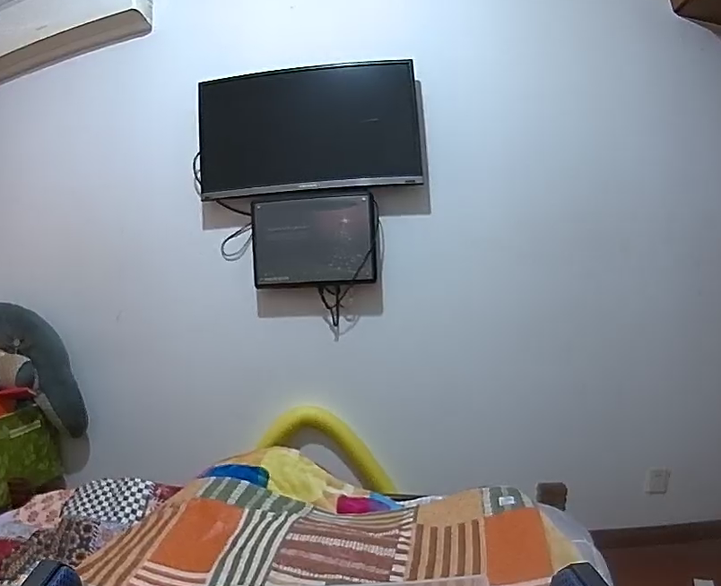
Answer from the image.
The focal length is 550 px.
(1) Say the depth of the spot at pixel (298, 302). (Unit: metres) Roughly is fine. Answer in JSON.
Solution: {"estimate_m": 1.79}
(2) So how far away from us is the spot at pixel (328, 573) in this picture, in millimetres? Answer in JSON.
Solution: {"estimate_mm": 718}
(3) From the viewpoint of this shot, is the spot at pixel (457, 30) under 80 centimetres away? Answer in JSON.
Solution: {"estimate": false}
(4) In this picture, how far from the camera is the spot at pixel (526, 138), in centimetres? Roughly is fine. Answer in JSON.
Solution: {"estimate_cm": 174}
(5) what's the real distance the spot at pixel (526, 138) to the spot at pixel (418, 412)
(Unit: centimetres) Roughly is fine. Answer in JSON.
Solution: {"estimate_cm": 98}
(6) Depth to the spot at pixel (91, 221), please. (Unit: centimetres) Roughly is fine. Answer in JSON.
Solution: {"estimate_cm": 184}
